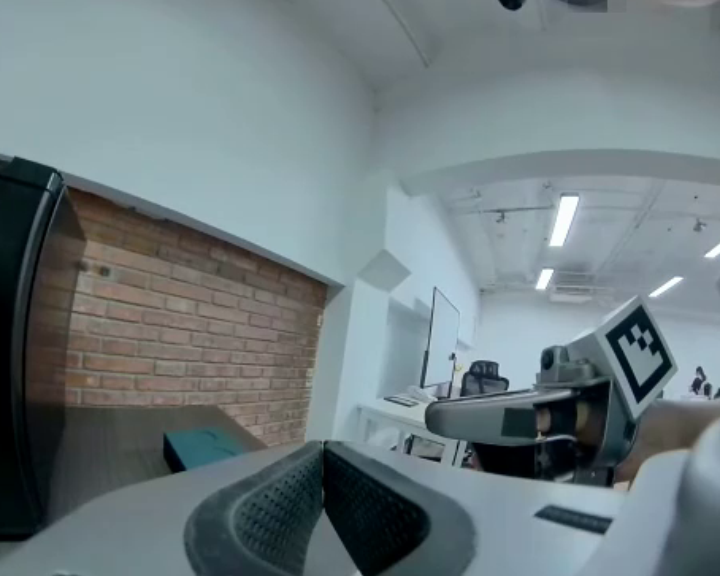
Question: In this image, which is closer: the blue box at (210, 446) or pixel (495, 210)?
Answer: the blue box at (210, 446)

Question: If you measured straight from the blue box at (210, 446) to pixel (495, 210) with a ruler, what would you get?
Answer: 3.96 m

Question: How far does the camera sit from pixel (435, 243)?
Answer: 2.94 m

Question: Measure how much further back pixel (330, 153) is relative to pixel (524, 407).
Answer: 1.17 m

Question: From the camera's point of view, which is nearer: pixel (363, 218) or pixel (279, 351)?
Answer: pixel (279, 351)

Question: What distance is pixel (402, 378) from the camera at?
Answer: 2.12 m

